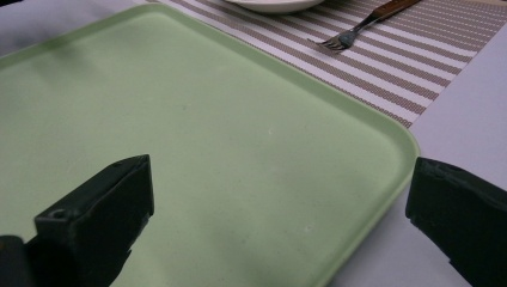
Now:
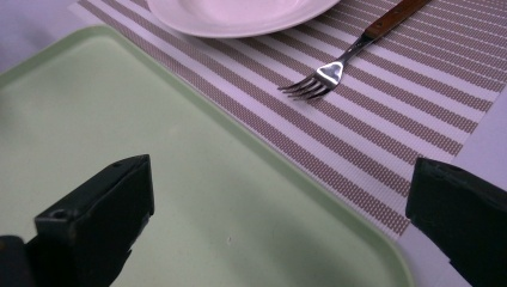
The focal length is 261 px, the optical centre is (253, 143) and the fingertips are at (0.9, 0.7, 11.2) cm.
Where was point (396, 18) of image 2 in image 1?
[396, 6]
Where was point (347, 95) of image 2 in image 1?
[359, 51]
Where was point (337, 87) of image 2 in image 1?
[351, 47]
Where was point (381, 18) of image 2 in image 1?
[385, 4]
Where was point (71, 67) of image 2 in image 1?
[130, 31]
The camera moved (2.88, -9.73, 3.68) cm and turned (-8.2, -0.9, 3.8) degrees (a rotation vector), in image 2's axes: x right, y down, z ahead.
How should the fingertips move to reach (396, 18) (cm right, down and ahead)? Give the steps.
In image 1: (396, 6)
Lens distortion: small
With the camera's turn undone = (396, 6) rotated by (8.2, 0.9, -3.8) degrees = (404, -58)
Parallax in y = -58 - 18 = -76 px
Pixels from centre = -58 - 143 = -201 px
Depth = (focal length * move down - pixels from centre * move ahead) / parallax = (261 * (-9.73) - (-201) * 3.68) / (-76) = (-2539.53 - (-739.68)) / (-76) = -1799.85 / (-76) = 23.7 cm
Right of the camera: about 13.2 cm
Down from the camera: about -11.5 cm
Offset = (right, down, depth) - fingertips = (13.2, -11.5, 23.7) - (0.9, 0.7, 11.2) = (12.3, -12.2, 12.5) cm
Between the fingers? no
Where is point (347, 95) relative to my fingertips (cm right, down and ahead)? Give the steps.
In image 1: (359, 51)
Lens distortion: small
With the camera's turn undone = (359, 51) rotated by (8.2, 0.9, -3.8) degrees = (363, -2)
Parallax in y = -2 - 95 = -97 px
Pixels from centre = -2 - 143 = -145 px
Depth = (focal length * move down - pixels from centre * move ahead) / parallax = (261 * (-9.73) - (-145) * 3.68) / (-97) = (-2539.53 - (-533.6)) / (-97) = -2005.93 / (-97) = 20.7 cm
Right of the camera = (x - centre x) * depth / focal length = (347 - 253) * 20.7 / 261 = 7.5 cm
Down from the camera = (y - centre y) * depth / focal length = (95 - 143) * 20.7 / 261 = -3.8 cm
Offset = (right, down, depth) - fingertips = (7.5, -3.8, 20.7) - (0.9, 0.7, 11.2) = (6.6, -4.5, 9.5) cm
Between the fingers? no
